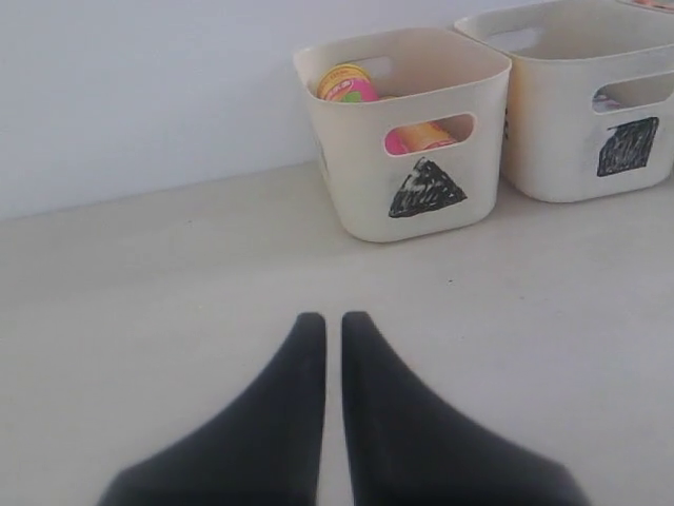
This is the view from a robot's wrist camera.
what depth is pixel x=502, y=230 at
Options: 203 cm | 100 cm | 49 cm
49 cm
Give me the depth of pixel x=58, y=40.
Options: 439 cm | 56 cm | 221 cm | 111 cm
56 cm
Can you tell how far pixel x=351, y=88 is from the camera?
Options: 56 cm | 15 cm | 29 cm | 8 cm
56 cm
Assess if pixel x=22, y=157 is at a larger distance from the camera than pixel x=618, y=489.
Options: No | Yes
Yes
camera to pixel x=152, y=113 distance pls
Options: 62 cm | 116 cm
62 cm
What's the range from the camera to pixel x=179, y=177?
Options: 130 cm | 18 cm | 35 cm | 67 cm
67 cm
